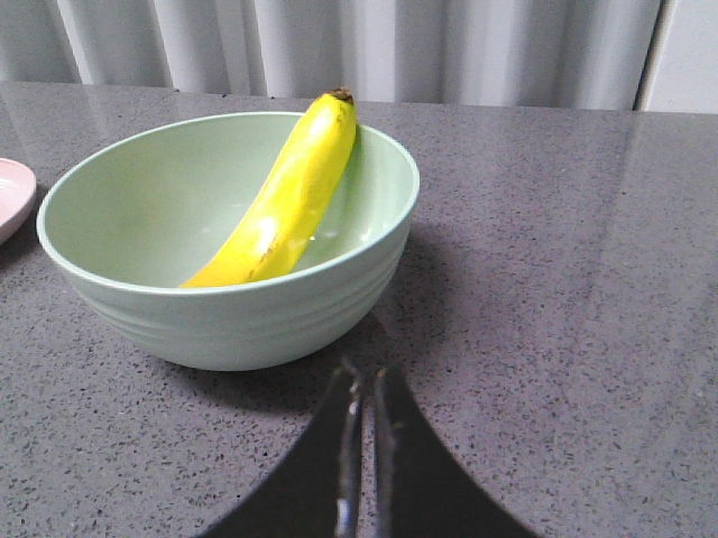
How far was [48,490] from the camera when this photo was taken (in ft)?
0.82

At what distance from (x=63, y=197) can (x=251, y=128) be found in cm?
12.8

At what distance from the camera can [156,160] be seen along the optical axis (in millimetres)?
359

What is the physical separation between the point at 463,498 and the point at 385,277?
0.21 metres

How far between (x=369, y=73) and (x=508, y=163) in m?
0.23

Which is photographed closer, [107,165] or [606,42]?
[107,165]

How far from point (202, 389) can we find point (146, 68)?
585 millimetres

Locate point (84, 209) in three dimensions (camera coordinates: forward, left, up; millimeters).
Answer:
(311, 157, 27)

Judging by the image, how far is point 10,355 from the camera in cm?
32.4

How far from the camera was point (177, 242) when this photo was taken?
36.6cm

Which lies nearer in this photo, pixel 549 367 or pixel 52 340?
pixel 549 367

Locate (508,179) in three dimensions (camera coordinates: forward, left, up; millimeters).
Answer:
(493, -130, 69)

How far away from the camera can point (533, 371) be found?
30.5 centimetres

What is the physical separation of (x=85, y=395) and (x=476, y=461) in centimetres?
20.7

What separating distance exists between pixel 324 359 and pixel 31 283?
0.22 metres

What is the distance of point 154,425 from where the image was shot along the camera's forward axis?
0.28 metres

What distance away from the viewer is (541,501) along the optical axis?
0.24 m

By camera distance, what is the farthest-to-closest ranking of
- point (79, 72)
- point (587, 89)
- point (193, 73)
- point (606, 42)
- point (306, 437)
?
point (79, 72) → point (193, 73) → point (587, 89) → point (606, 42) → point (306, 437)

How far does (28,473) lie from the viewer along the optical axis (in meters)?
0.26

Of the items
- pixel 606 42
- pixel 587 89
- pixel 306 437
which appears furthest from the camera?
pixel 587 89

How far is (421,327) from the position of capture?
1.104 feet

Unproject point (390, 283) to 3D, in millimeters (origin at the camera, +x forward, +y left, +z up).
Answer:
(373, -19, -17)
